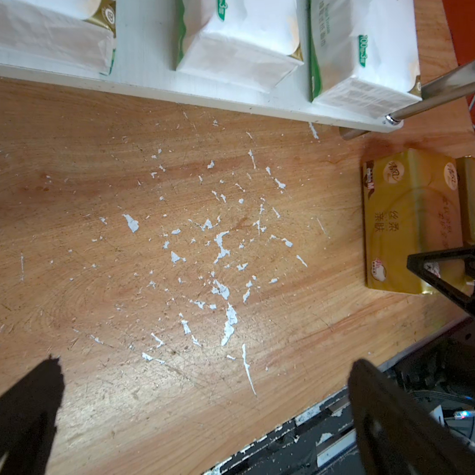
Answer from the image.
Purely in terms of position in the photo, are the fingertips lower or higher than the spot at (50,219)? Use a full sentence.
In the photo, the fingertips appear lower than the spot at (50,219).
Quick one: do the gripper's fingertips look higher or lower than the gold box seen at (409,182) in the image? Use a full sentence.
In the image, the gripper's fingertips appear lower than the gold box seen at (409,182).
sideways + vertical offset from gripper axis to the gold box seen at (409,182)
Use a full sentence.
To line the gripper up with the gold box seen at (409,182) in its own frame, it should move 241 mm right and 36 mm down.
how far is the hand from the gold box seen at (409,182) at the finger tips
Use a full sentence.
The Euclidean distance from the gripper fingertips to the gold box seen at (409,182) is 347 mm.
